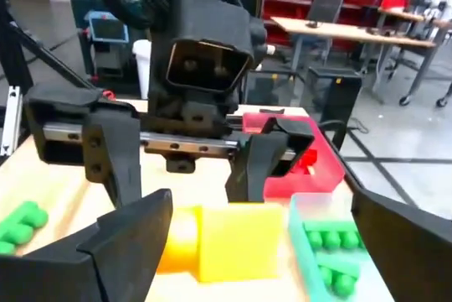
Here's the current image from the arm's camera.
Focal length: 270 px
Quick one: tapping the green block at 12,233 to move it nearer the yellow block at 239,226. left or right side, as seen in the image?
left
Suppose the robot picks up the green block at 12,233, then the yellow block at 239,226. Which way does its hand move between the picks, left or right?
right
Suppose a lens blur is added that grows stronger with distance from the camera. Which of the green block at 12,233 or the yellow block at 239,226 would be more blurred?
the green block
